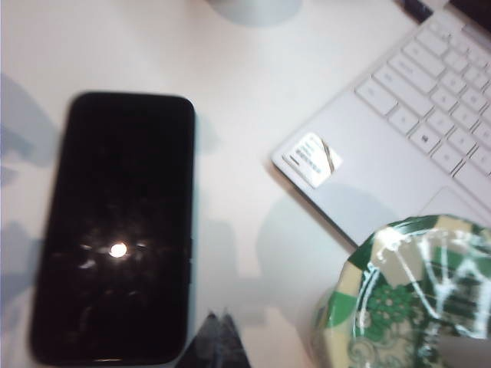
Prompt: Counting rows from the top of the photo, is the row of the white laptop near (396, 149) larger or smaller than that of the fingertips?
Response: smaller

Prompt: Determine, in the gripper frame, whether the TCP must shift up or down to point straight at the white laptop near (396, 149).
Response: down

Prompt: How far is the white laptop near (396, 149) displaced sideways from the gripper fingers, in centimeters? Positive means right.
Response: 10

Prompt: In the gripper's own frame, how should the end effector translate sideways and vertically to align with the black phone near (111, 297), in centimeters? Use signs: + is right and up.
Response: -7, -7

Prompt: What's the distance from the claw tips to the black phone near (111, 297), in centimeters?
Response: 11

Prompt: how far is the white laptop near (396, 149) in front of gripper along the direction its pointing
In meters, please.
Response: 0.15

